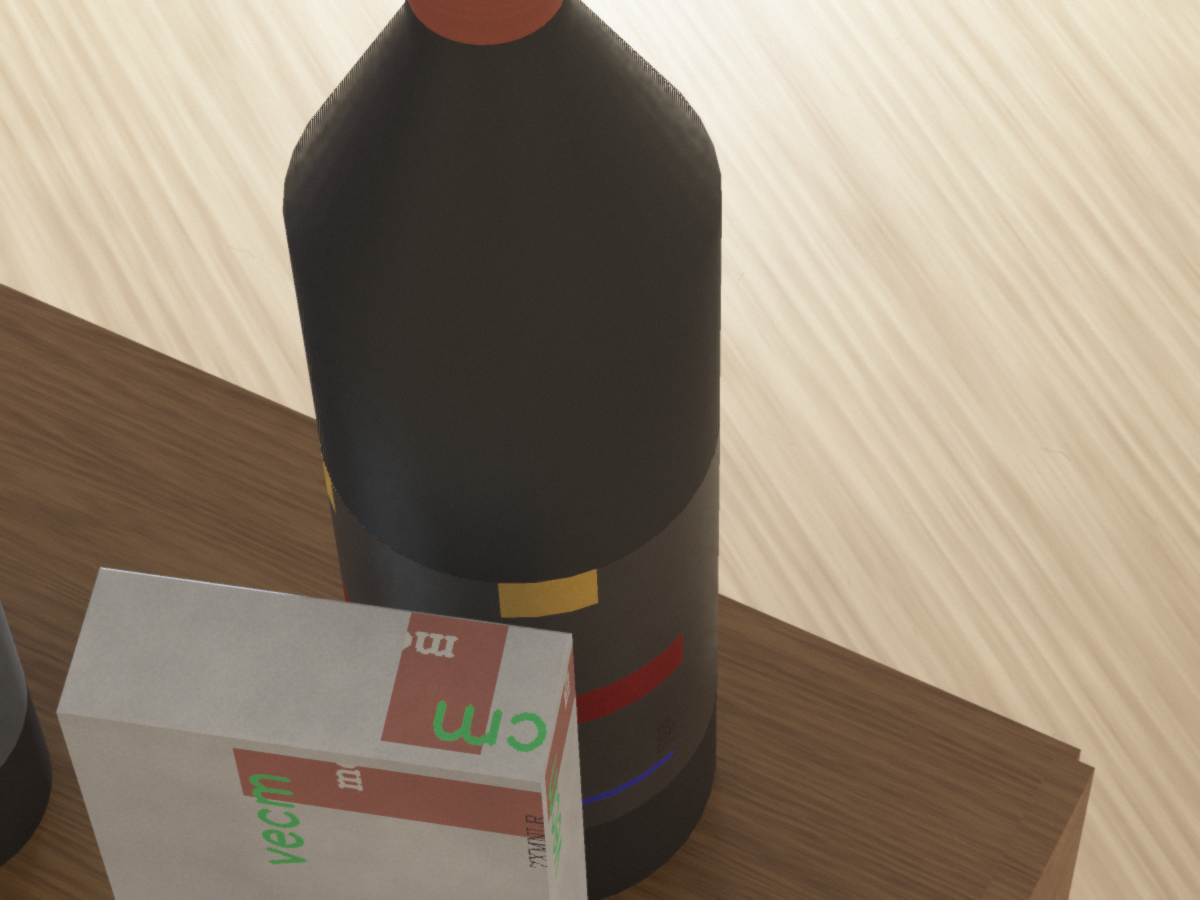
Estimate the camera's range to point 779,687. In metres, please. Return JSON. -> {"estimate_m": 0.89}
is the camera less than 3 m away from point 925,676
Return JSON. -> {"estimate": true}
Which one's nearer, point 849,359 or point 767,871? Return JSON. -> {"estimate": "point 767,871"}
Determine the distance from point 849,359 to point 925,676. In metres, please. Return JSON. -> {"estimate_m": 0.17}
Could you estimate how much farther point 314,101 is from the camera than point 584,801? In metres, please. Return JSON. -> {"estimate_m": 0.83}
